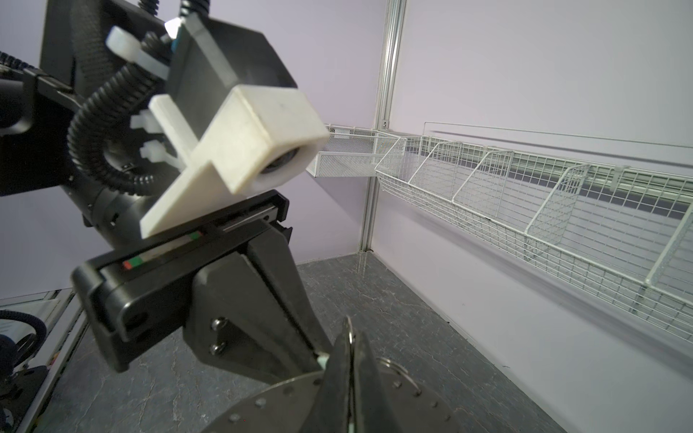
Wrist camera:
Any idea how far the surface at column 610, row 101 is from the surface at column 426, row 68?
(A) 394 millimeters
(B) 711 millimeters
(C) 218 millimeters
A

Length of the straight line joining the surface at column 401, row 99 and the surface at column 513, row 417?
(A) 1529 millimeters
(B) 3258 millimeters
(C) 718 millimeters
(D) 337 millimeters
C

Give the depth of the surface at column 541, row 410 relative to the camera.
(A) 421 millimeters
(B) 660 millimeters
A

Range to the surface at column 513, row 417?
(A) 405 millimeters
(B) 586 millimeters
A

